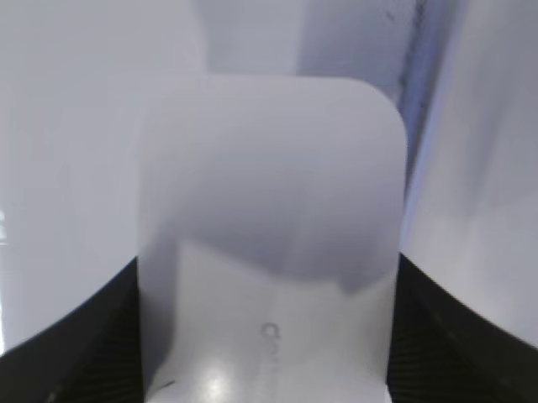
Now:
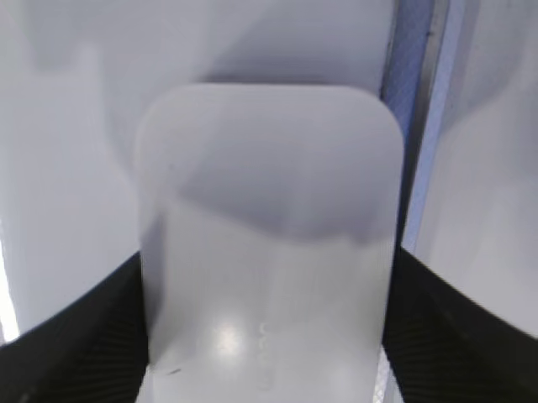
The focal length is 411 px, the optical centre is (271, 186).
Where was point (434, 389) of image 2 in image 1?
on the gripper
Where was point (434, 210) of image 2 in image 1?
[416, 220]
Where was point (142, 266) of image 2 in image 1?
on the gripper
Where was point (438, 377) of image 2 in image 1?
on the gripper
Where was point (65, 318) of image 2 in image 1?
on the gripper
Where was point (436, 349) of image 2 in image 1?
on the gripper
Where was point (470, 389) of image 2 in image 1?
on the gripper
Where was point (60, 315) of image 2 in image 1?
on the gripper
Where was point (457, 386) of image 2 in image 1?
on the gripper
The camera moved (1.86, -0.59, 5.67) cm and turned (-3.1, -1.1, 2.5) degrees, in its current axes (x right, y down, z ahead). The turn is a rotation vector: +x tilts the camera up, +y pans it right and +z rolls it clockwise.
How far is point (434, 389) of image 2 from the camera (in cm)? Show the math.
In image 1: it moves with the camera, so can't triangulate
Depth by eye ≈ 8.5 cm
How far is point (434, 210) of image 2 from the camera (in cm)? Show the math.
In image 1: (416, 220)
Lens distortion: small
Corrected for the turn = (416, 220) rotated by (3.1, 1.1, -2.5) degrees = (425, 191)
Parallax in y = 191 - 210 = -19 px
Pixels from centre = 191 - 186 = 5 px
Depth = (focal length * move down - pixels from centre * move ahead) / parallax = (411 * (-0.59) - 5 * 5.67) / (-19) = (-242.49 - 28.35) / (-19) = -270.84 / (-19) = 14.3 cm
